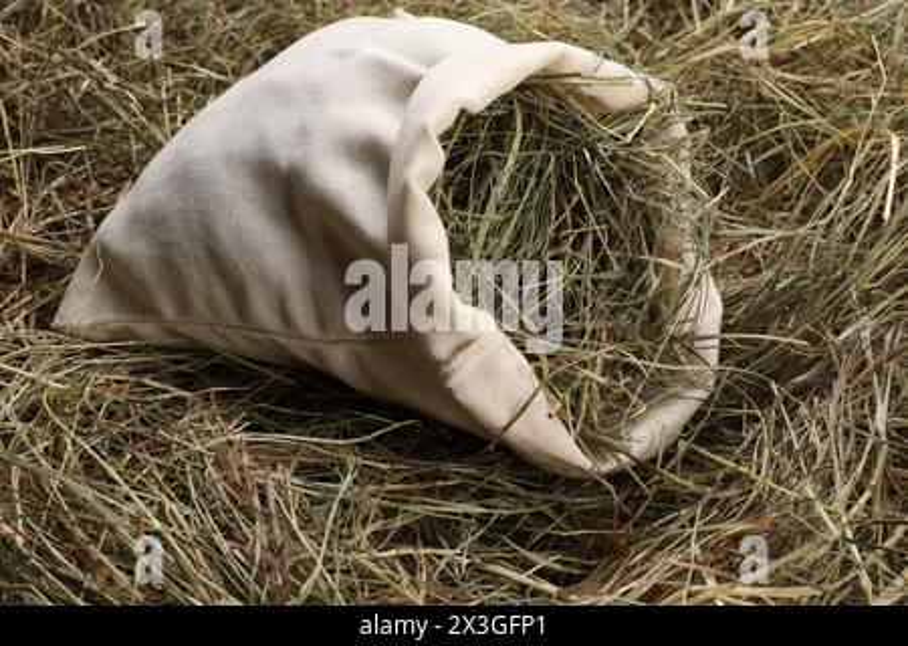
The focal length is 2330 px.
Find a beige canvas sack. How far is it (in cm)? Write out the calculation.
Location: (339, 208)
Opposite edges: (140, 178), (721, 311)
Span in the image = sqrt((721 - 140)^2 + (311 - 178)^2) = 596 px
Real span: about 29.0 cm
Distance from the camera = focal length * real span / span in the image = 2330 * 29.0 / 596 = 113.4 cm
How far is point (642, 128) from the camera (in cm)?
119.9
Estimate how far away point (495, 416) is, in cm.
108.8
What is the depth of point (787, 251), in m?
1.205
